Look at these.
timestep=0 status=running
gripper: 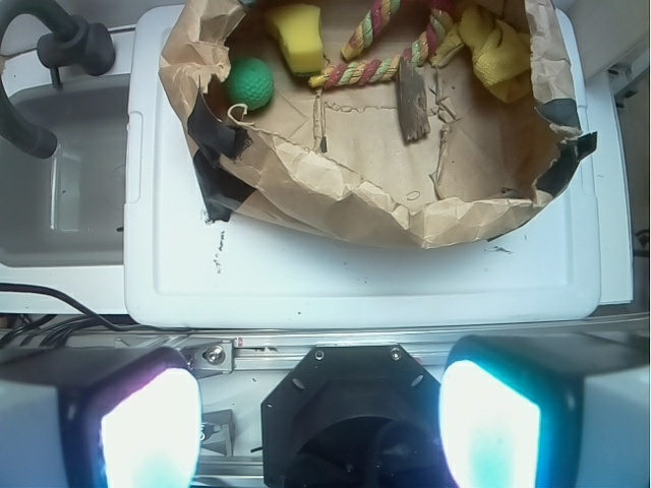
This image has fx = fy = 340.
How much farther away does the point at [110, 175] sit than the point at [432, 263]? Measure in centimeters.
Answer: Approximately 5.1 cm.
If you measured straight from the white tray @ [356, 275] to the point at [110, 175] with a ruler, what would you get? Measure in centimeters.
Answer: Approximately 26.5 cm.
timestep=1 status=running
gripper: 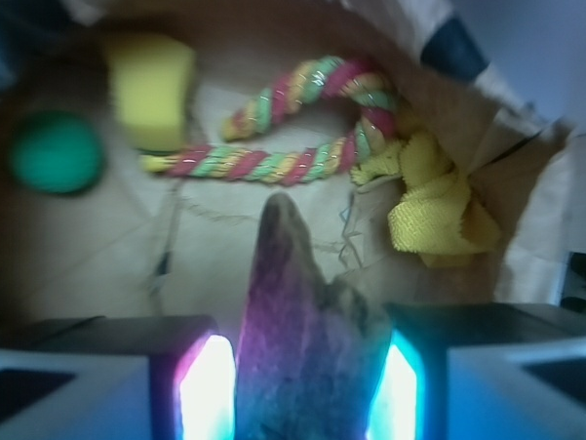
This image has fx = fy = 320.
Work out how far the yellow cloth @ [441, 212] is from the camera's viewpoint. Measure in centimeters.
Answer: Approximately 15.7 cm.
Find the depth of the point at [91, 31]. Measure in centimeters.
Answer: Approximately 13.7 cm.
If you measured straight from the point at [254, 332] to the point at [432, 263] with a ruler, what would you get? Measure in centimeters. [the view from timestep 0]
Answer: Approximately 16.0 cm.
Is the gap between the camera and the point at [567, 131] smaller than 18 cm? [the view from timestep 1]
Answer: Yes.
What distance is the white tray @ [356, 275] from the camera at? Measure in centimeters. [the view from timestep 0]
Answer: Approximately 28.2 cm.
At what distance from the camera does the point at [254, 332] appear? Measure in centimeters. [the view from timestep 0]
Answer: Approximately 28.3 cm.
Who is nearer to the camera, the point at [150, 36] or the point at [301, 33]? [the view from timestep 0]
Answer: The point at [301, 33].
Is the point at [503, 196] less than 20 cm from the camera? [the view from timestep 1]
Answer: Yes.
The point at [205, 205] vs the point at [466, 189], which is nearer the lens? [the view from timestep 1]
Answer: The point at [466, 189].
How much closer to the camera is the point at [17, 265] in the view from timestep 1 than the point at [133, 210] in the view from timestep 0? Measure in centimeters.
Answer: 12.6 cm.
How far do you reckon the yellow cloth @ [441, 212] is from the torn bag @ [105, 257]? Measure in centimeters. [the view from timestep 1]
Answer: Approximately 18.0 cm.
